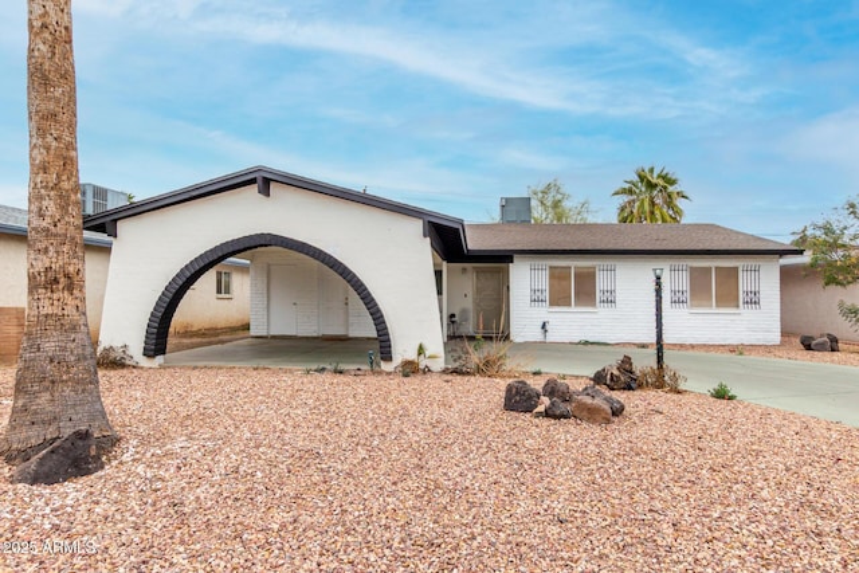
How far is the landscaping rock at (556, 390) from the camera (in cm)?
574.2
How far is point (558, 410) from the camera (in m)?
5.223
